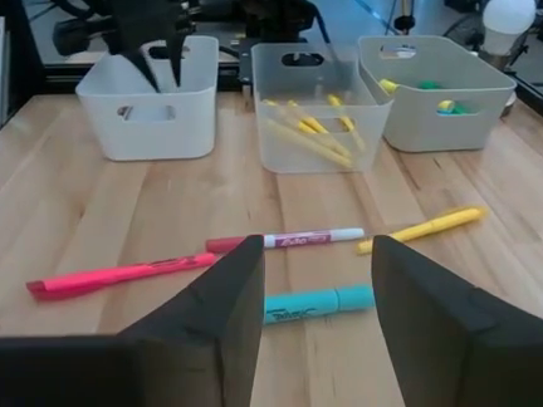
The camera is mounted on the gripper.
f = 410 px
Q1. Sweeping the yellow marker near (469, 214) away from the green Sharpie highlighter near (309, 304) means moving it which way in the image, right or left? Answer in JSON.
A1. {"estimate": "right"}

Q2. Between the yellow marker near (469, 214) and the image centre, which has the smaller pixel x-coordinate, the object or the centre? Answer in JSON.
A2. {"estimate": "the centre"}

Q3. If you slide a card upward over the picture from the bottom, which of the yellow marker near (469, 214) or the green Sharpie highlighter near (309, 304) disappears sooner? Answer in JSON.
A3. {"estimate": "the green Sharpie highlighter"}

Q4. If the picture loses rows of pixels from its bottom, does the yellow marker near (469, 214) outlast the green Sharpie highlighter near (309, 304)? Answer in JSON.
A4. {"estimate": "yes"}

